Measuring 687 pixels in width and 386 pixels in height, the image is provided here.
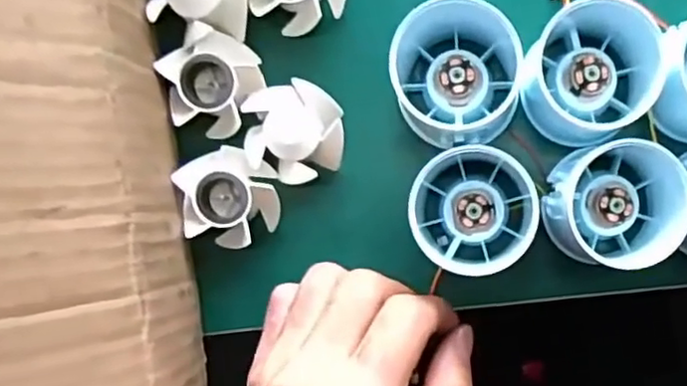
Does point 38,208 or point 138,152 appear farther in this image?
point 138,152

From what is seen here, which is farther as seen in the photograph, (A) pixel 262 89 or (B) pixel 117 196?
(A) pixel 262 89

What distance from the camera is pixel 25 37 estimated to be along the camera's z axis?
0.812 feet

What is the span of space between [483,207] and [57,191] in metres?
0.15

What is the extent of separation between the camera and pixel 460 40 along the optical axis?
298mm

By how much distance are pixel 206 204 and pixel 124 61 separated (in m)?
0.07

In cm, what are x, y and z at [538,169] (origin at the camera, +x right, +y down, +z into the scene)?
(9.2, -1.1, 29.3)

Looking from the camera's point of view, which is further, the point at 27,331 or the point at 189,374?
the point at 189,374

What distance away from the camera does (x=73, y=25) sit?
260 mm

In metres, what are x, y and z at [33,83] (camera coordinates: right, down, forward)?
(-0.099, -0.035, 0.248)

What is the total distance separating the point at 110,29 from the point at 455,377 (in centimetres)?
18.8

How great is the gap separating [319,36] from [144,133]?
8.9 cm

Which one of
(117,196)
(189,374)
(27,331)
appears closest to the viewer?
(27,331)

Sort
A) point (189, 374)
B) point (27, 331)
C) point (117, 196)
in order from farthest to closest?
point (189, 374) → point (117, 196) → point (27, 331)

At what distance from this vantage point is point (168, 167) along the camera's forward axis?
30.1 cm

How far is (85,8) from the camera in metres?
0.26

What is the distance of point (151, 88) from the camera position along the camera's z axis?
11.80 inches

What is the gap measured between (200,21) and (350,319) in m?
0.14

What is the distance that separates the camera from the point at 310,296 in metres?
0.28

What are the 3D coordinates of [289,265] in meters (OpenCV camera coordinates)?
(-0.023, 0.035, 0.316)

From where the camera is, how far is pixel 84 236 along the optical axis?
0.821 feet

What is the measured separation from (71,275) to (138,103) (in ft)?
0.25

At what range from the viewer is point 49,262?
9.52 inches
